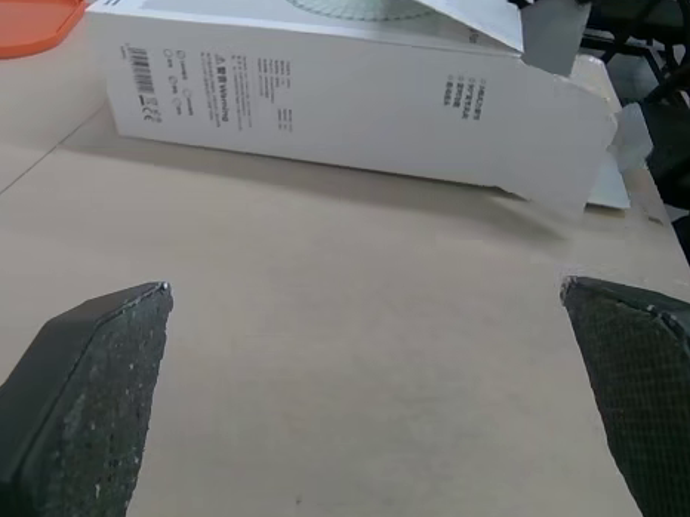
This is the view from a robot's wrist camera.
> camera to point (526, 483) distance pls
0.211m
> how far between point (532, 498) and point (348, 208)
0.187m
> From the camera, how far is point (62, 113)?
0.394m
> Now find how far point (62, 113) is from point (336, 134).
0.192m
